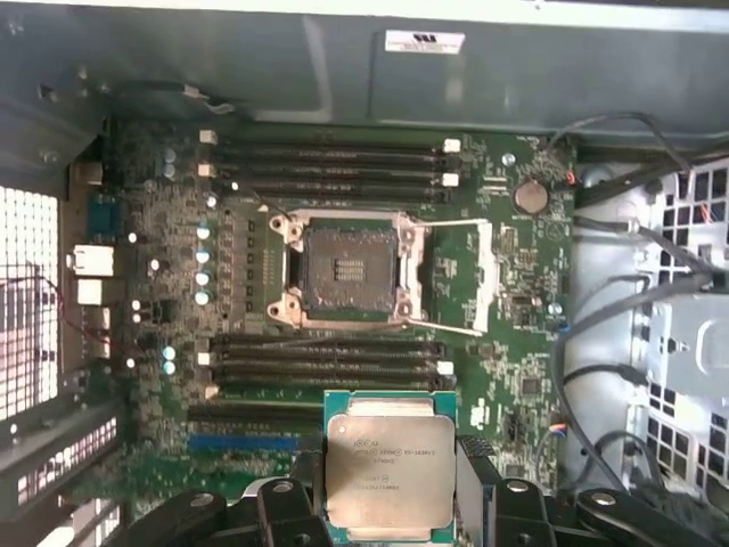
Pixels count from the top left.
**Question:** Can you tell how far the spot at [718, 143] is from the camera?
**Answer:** As far as I can tell, the spot at [718, 143] is 0.284 meters from the camera.

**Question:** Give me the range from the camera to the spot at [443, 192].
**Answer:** The spot at [443, 192] appears at a camera distance of 0.282 meters.

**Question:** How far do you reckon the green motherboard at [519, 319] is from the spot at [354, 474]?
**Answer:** The distance from the green motherboard at [519, 319] to the spot at [354, 474] is 0.185 meters.

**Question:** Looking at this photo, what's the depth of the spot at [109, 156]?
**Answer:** The spot at [109, 156] appears at a camera distance of 0.283 meters.

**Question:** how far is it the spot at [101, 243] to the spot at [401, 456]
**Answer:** The 3D distance between the spot at [101, 243] and the spot at [401, 456] comes to 0.234 meters.

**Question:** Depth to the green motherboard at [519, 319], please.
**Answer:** As far as I can tell, the green motherboard at [519, 319] is 0.295 meters from the camera.

